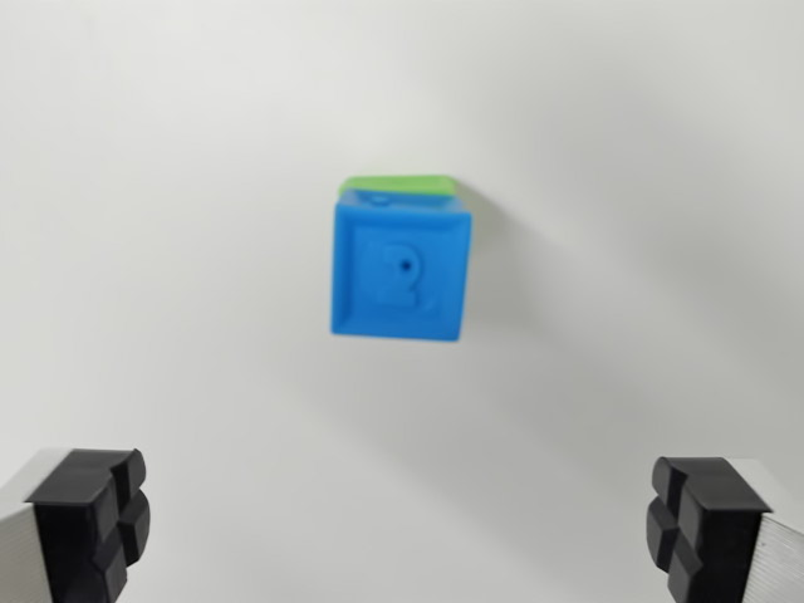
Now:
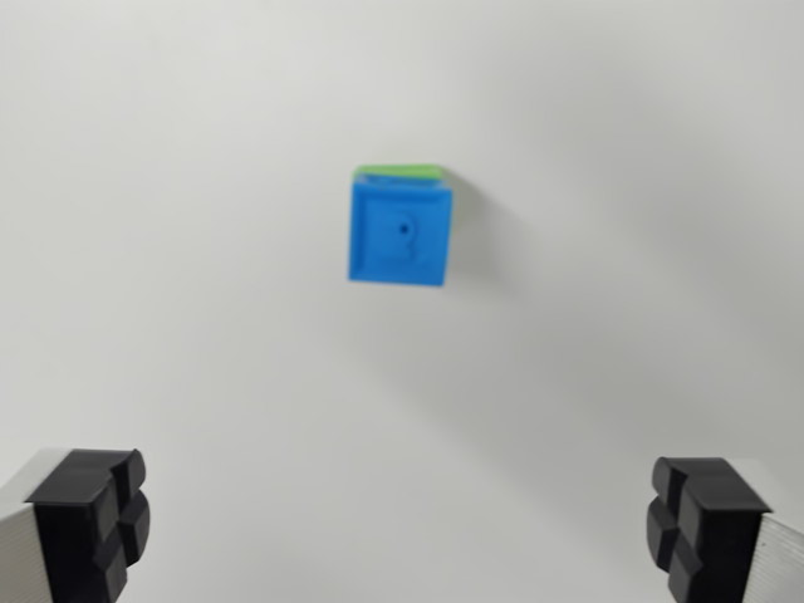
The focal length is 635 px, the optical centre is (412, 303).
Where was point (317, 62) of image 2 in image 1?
[293, 46]
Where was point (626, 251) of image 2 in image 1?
[684, 283]
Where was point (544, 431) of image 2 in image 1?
[579, 502]
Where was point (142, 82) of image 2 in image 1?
[72, 73]
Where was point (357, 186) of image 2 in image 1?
[342, 209]
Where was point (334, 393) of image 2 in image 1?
[320, 457]
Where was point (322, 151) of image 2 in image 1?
[301, 159]
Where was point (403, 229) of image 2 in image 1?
[405, 266]
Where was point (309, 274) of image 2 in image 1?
[287, 312]
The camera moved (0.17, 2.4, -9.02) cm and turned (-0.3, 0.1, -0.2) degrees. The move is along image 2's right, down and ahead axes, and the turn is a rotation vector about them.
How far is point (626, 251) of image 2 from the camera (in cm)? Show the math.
Same point in image 1: (684, 283)
Lens distortion: small
Without the rotation = (684, 283) rotated by (0.3, -0.1, 0.2) degrees = (683, 281)
Shift in x = 683 - 626 = 57 px
Pixels from centre = 683 - 412 = 271 px
Depth = (focal length * move right - pixels from centre * move ahead) / shift = (635 * 0.17 - 271 * (-9.02)) / 57 = (107.95 - (-2444.42)) / 57 = 2552.37 / 57 = 44.8 cm
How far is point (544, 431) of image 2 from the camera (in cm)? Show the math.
Same point in image 1: (579, 502)
Lens distortion: small
Without the rotation = (579, 502) rotated by (0.3, -0.1, 0.2) degrees = (577, 499)
Shift in y = 499 - 431 = 68 px
Pixels from centre = 499 - 303 = 196 px
Depth = (focal length * move down - pixels from centre * move ahead) / shift = (635 * 2.4 - 196 * (-9.02)) / 68 = (1524 - (-1767.92)) / 68 = 3291.92 / 68 = 48.4 cm
